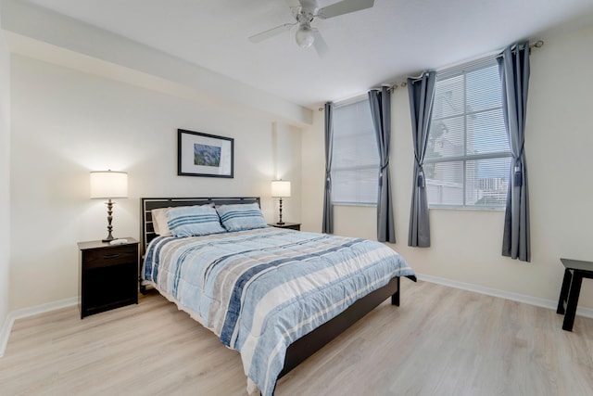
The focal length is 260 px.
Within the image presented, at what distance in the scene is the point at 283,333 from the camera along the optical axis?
1.51m

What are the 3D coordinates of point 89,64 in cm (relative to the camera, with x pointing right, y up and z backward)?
(-211, 136, -270)

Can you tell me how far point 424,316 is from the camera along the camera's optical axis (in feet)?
8.47

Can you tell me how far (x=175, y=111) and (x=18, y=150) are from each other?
1627 millimetres

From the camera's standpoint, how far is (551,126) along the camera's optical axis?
2.77 meters

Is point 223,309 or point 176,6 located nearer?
point 223,309

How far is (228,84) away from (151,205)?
1904 mm

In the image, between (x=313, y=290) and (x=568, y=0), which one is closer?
(x=313, y=290)

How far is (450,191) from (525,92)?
1299 mm

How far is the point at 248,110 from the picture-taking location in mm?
4109

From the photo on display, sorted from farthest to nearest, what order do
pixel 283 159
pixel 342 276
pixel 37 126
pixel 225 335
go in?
pixel 283 159 → pixel 37 126 → pixel 342 276 → pixel 225 335

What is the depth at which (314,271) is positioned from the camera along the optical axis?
1.90 meters

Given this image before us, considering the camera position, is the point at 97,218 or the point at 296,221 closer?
the point at 97,218

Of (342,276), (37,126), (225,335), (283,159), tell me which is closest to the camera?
(225,335)

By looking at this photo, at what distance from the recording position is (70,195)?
280 cm

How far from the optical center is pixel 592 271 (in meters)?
2.24

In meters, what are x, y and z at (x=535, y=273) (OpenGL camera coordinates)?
(2.60, -0.82, -2.88)

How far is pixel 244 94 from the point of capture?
12.6 feet

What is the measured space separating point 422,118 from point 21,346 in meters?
4.67

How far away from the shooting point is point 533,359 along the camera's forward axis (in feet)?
6.27

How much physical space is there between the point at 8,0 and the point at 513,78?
4.82 meters

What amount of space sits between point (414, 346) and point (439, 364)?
23 centimetres

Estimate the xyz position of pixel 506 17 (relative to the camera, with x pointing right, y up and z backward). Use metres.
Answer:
(1.92, 1.65, -2.42)
